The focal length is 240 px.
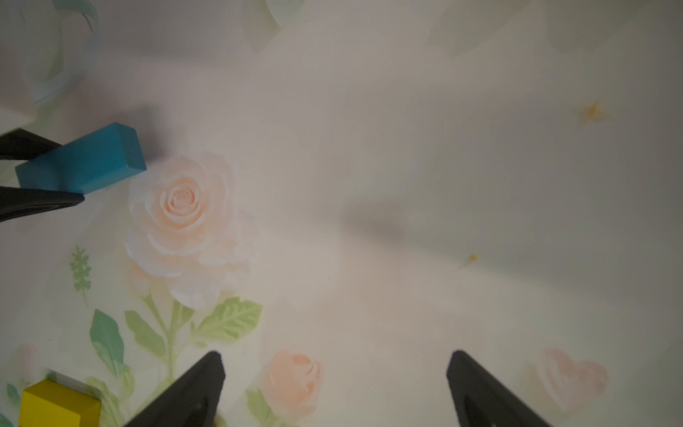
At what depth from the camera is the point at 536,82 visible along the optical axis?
0.144 metres

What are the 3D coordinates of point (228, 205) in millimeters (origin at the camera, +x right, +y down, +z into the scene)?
(-81, -9, 180)

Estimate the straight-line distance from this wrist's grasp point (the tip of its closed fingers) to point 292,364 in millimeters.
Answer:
98

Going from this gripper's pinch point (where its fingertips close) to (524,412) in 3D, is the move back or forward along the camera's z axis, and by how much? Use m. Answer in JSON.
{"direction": "back", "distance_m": 0.032}

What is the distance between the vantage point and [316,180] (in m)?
0.168

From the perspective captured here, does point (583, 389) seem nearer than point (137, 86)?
Yes

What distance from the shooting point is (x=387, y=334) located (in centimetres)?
16.2

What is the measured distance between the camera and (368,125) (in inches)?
6.37

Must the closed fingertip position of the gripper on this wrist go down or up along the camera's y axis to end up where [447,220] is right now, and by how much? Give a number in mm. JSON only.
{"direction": "up", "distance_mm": 50}

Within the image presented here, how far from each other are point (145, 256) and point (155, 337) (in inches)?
2.46

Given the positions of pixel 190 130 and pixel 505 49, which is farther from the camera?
pixel 190 130

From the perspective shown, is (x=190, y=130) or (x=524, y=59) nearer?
(x=524, y=59)

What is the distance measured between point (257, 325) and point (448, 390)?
5.41 inches

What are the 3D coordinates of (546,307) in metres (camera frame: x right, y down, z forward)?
(0.128, 0.050, 0.145)

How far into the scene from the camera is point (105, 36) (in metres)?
0.198

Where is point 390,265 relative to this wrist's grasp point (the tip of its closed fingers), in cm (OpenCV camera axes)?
(3.5, -2.1, 6.6)

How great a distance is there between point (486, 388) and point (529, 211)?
0.380 feet

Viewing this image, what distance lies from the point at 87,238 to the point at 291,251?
0.599 ft

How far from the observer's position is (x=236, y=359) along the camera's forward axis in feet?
0.597

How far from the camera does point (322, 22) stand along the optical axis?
166 mm

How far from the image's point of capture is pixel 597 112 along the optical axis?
0.138 metres

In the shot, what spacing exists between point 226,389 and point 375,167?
0.192m

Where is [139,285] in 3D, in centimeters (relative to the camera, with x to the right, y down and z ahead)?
(-16.1, 5.0, 19.5)

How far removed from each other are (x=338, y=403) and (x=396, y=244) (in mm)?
113

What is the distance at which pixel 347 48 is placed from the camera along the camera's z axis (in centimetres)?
16.4
